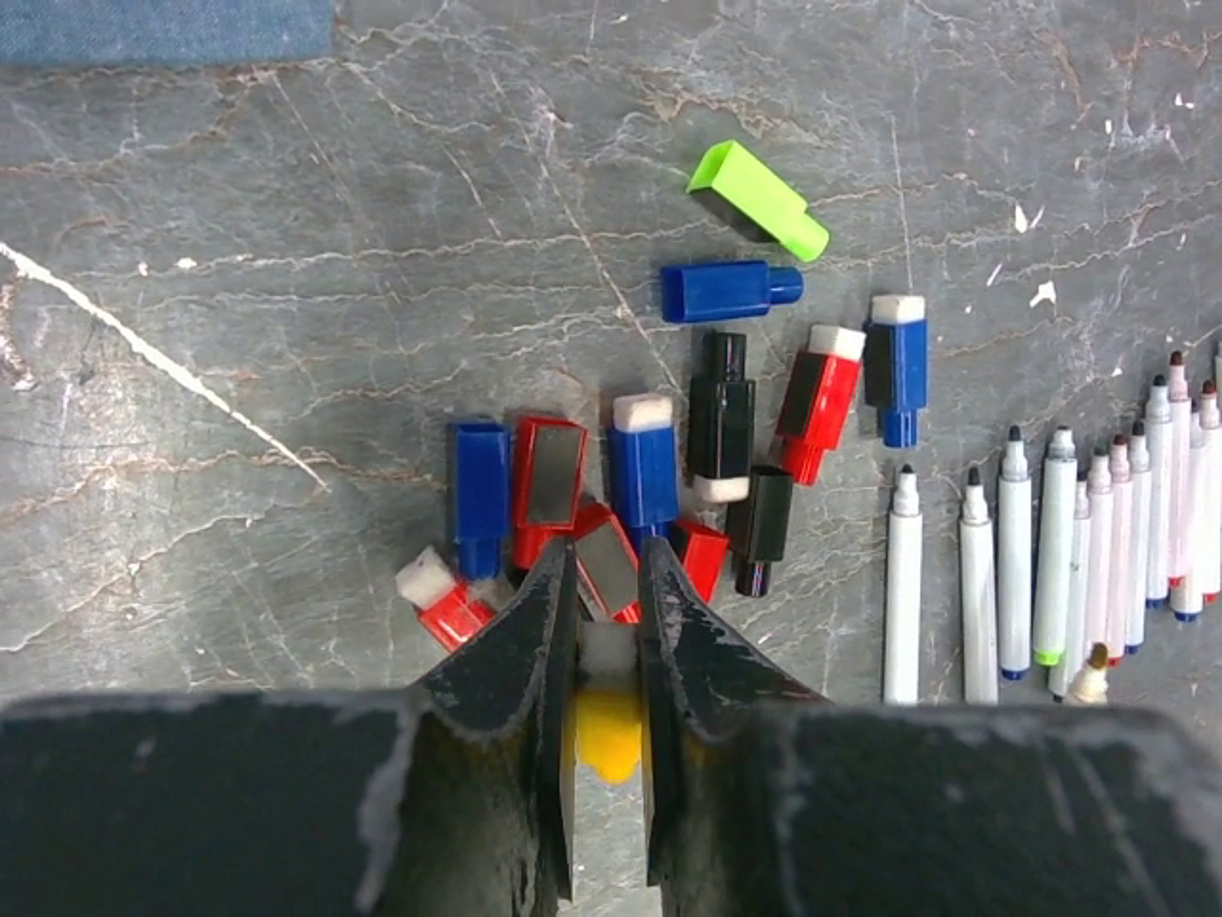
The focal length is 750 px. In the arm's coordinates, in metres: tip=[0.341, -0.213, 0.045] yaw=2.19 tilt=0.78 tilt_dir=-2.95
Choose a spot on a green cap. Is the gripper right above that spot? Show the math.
Green cap: at (728, 170)
Going straight down, the gripper lands at: (577, 528)
Offset right in the picture ≈ 0.035 m
Offset up in the picture ≈ 0.078 m
Picture right, in the arm's axes = (cos(yaw), sin(yaw)) = (cos(2.19), sin(2.19)) = (-0.580, 0.814)
Picture up, in the arm's axes = (-sin(yaw), cos(yaw)) = (-0.814, -0.580)
Move = offset right · picture right + offset up · picture up = 0.035 · (-0.580, 0.814) + 0.078 · (-0.814, -0.580) = (-0.084, -0.017) m
Target = tip + move = (0.341, -0.213) + (-0.084, -0.017) = (0.257, -0.230) m
Length of the move = √((-0.084)² + (-0.017)²) = 0.086 m
Lined up (within 0.02 m)? 0.086 ≥ 0.02, so no
